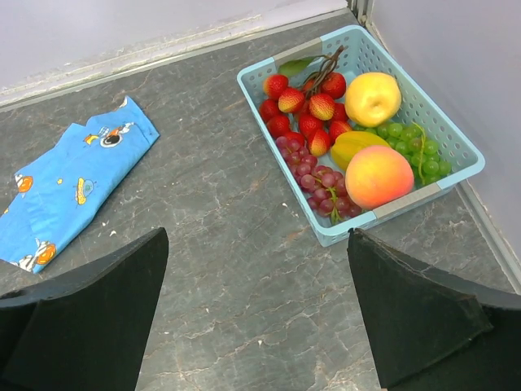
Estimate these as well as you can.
The estimated width of the yellow lemon seen at (372,98) is 7 centimeters.
Looking at the light-blue basket seen at (426,189) and the food seen at (343,138), what sits nearer the lens is the light-blue basket.
